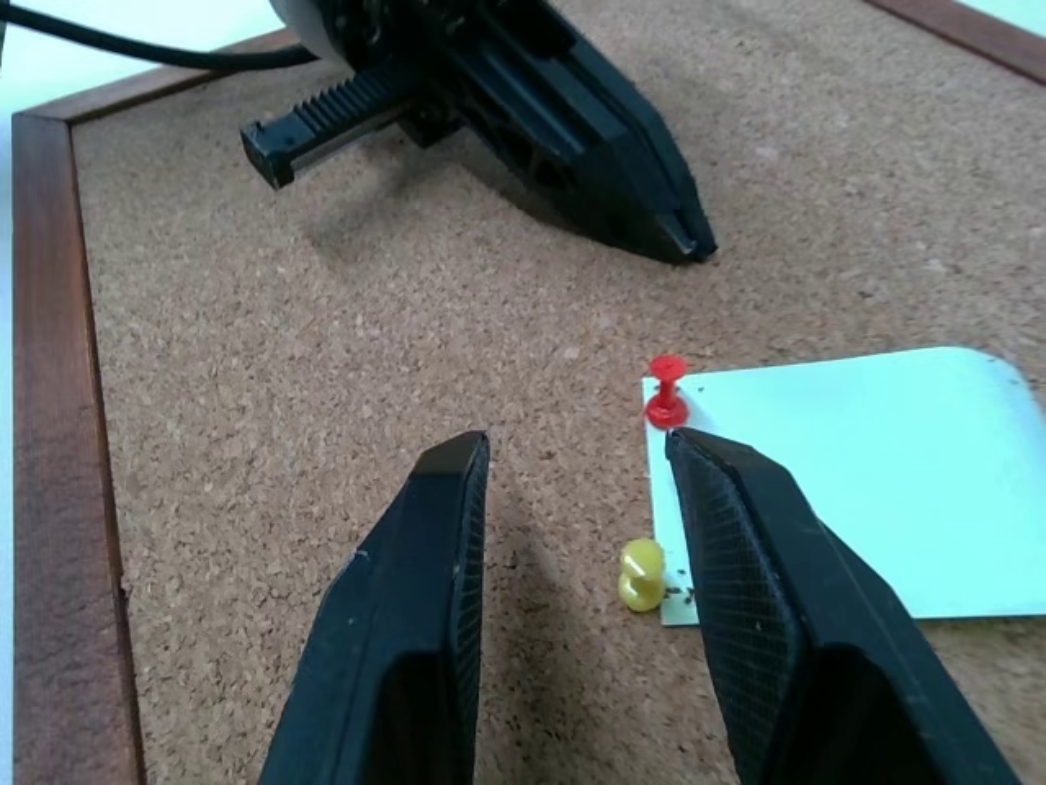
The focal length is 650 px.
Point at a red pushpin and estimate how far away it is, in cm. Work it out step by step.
Pixel: (666, 394)
Edge pixels: (667, 355), (667, 429)
Size in the image = 429 - 355 = 74 px
Physical size: about 1.5 cm
Depth = focal length * physical size / size in the image = 650 * 1.5 / 74 = 13.2 cm
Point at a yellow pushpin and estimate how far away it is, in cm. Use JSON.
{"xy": [641, 576], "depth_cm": 9.5}
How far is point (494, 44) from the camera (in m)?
0.149
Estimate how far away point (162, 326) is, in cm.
15.3
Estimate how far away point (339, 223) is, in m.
0.170
